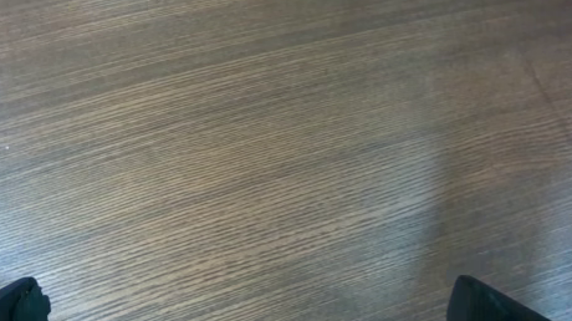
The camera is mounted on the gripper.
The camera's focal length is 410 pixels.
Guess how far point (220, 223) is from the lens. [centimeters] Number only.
26.2
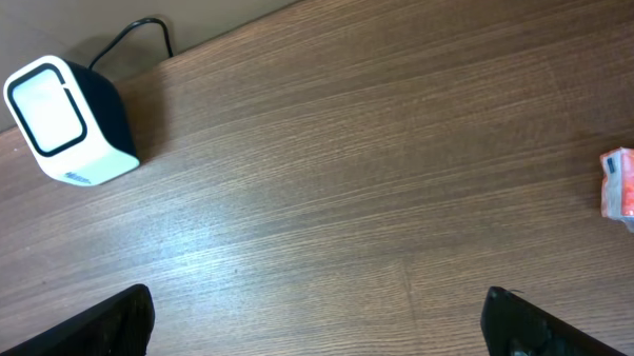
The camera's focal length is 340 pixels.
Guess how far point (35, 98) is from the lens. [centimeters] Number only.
35.3
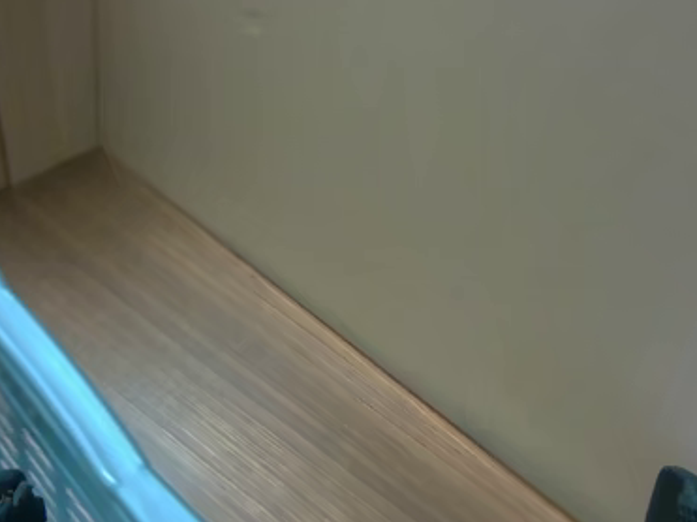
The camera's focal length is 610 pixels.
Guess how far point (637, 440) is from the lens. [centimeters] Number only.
49.0
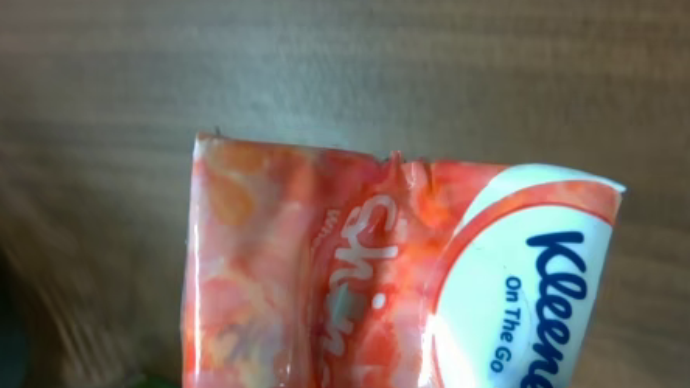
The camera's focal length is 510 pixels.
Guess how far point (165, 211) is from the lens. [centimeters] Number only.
27.4
